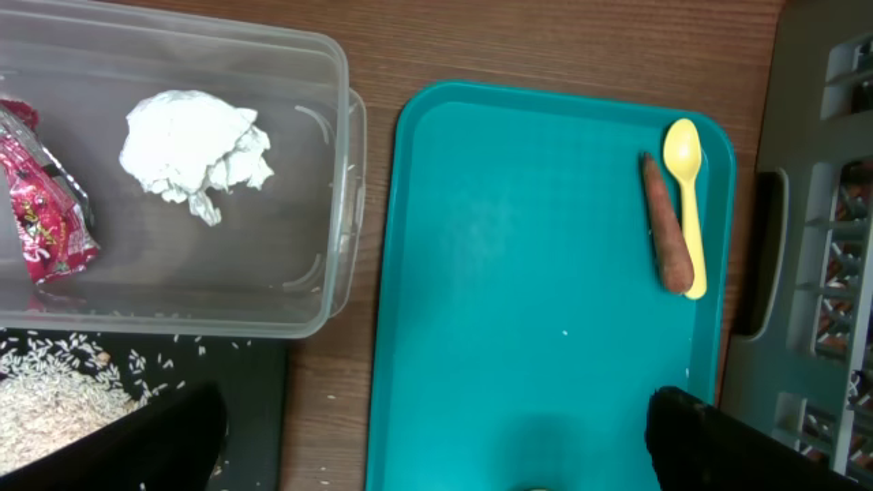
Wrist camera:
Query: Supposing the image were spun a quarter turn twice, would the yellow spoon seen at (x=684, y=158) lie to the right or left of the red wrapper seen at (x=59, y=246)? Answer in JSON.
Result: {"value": "left"}
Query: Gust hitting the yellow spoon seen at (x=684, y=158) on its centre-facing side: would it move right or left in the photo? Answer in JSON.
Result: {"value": "right"}
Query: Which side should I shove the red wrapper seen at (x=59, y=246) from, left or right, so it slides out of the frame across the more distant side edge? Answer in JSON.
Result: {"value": "left"}
